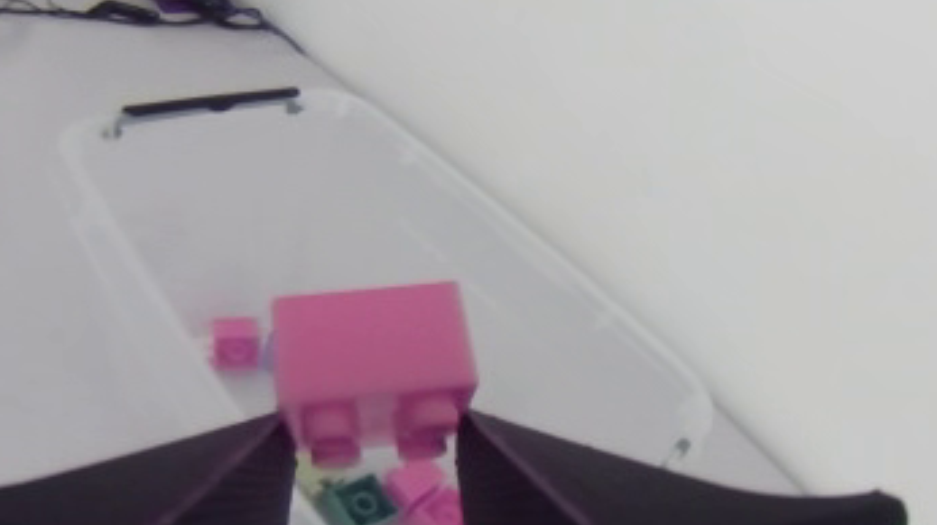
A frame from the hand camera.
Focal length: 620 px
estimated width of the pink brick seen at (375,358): 3 cm
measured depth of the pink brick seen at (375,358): 9 cm
